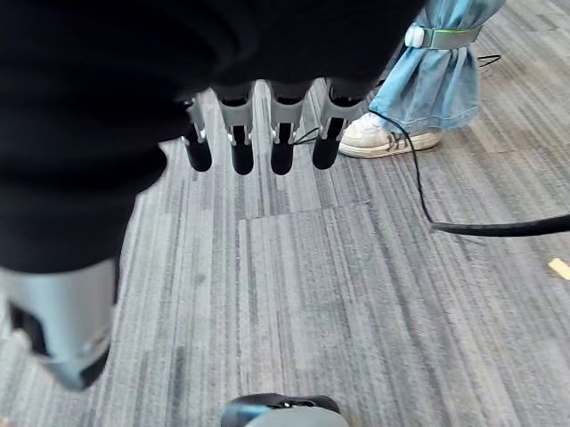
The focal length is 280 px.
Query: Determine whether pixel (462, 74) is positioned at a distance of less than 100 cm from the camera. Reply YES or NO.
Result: YES
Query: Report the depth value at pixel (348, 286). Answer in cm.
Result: 53.6 cm
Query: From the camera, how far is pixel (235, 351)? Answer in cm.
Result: 49.6 cm
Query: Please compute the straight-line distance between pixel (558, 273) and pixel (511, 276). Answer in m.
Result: 0.086 m
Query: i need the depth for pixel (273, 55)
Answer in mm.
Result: 70 mm
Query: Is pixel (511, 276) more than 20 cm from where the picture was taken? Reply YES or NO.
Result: YES
